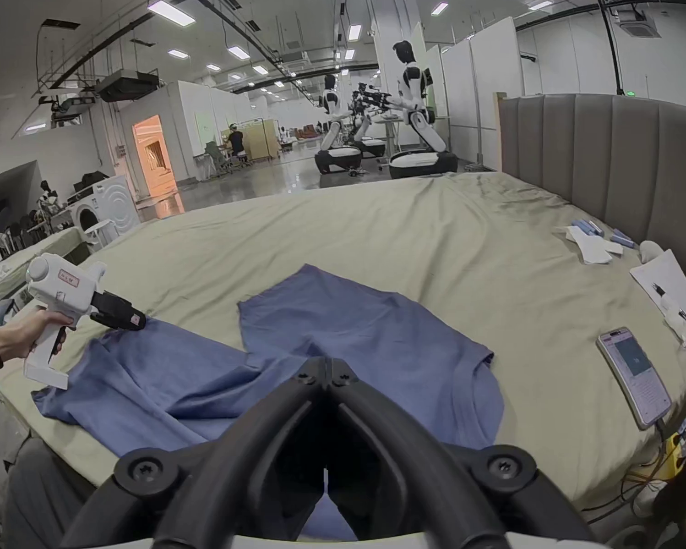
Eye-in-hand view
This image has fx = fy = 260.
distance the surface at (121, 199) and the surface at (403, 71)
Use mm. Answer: 3254 mm
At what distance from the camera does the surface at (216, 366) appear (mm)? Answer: 298 mm
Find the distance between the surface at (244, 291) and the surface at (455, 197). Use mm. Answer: 678 mm
